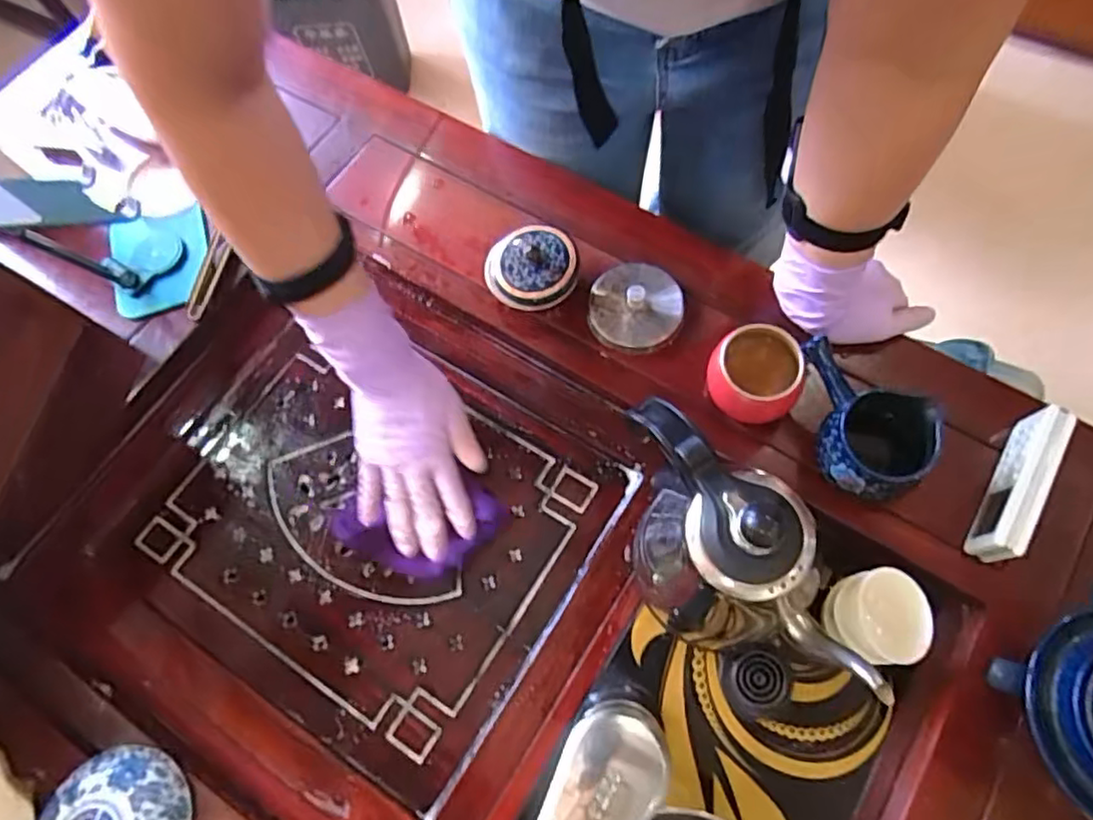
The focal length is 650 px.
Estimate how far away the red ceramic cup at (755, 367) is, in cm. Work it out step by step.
Opposite edges: (755, 323), (755, 424)
True span ≈ 8.1 cm
Span in the image = 424 − 323 = 101 px
Depth = focal length × true span / span in the image = 650 × 8.1 / 101 = 52.1 cm
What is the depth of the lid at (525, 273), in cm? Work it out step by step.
Opposite edges: (483, 268), (578, 268)
True span ≈ 8.1 cm
Span in the image = 578 − 483 = 95 px
Depth = focal length × true span / span in the image = 650 × 8.1 / 95 = 55.4 cm
